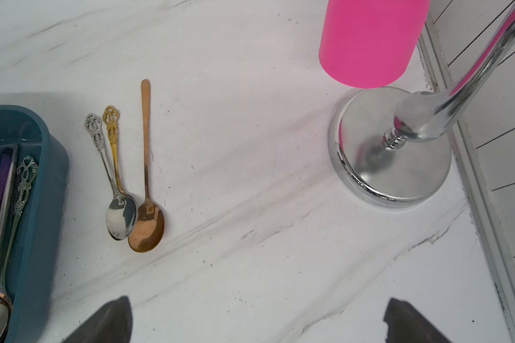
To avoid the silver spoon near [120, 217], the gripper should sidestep right.
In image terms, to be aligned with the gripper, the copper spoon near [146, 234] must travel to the right.
